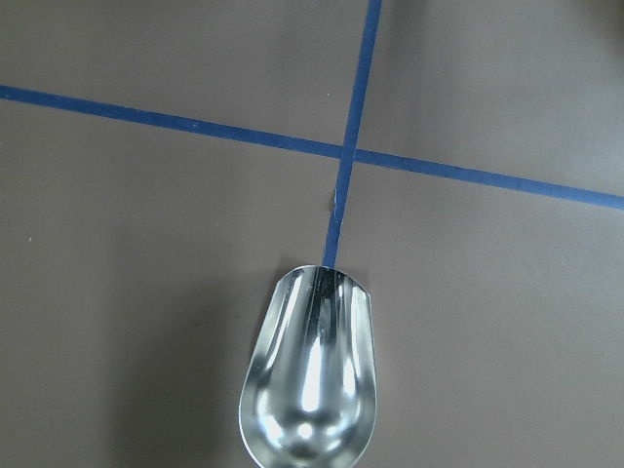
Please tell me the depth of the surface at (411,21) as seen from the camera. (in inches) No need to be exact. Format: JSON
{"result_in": 14}

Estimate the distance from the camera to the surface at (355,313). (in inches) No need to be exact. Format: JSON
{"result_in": 13}

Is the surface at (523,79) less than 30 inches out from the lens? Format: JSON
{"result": true}

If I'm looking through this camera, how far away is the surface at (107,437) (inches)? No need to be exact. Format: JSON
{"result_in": 14}

